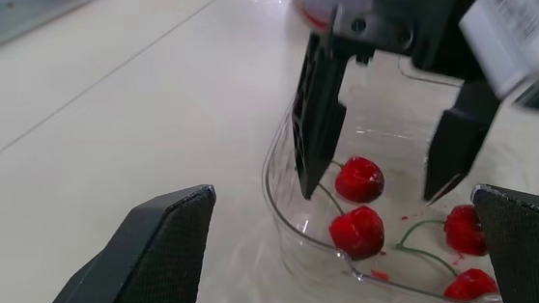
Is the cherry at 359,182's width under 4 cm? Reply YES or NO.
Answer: YES.
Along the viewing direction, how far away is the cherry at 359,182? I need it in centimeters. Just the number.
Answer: 23.2
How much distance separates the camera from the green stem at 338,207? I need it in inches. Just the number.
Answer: 9.6
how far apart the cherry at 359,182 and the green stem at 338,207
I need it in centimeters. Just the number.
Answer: 2.4
